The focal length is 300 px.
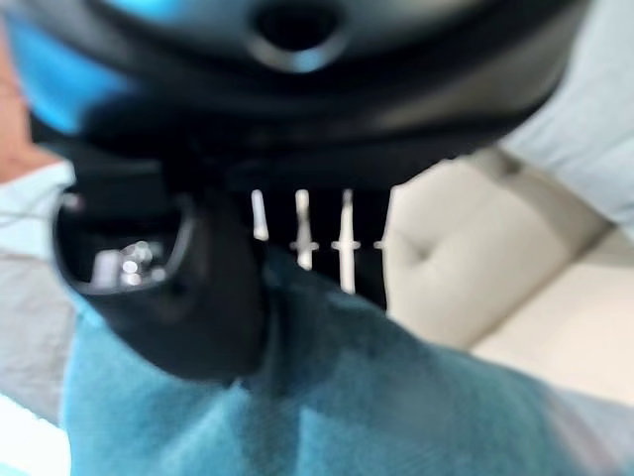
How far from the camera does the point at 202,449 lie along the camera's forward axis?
77mm

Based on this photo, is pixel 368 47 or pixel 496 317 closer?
pixel 368 47

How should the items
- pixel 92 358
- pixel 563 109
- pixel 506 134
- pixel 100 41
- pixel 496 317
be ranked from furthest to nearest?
pixel 496 317 > pixel 563 109 > pixel 92 358 > pixel 506 134 > pixel 100 41

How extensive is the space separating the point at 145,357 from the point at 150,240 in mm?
26

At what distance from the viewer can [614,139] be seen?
32.7cm

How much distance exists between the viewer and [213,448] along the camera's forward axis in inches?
3.01

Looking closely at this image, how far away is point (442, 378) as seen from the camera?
0.276 ft

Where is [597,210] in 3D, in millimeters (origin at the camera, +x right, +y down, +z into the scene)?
(412, -55, 434)

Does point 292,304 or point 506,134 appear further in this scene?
point 292,304

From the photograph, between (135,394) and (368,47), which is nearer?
(368,47)

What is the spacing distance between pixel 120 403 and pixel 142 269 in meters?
0.052

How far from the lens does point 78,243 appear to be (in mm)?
54

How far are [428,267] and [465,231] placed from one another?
0.087m

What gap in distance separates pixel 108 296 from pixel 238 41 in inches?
1.79

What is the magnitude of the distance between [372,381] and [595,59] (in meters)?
0.457

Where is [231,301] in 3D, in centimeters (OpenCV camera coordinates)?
(-1.8, 1.2, 6.5)

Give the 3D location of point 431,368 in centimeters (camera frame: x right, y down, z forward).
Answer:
(3.3, 3.4, 8.5)

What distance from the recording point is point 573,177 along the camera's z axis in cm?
40.5

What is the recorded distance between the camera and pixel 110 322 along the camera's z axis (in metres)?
0.054

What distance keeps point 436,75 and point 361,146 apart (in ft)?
0.057

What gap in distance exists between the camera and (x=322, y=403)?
0.258 feet

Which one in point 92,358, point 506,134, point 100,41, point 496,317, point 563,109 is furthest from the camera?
point 496,317

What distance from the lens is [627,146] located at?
320mm
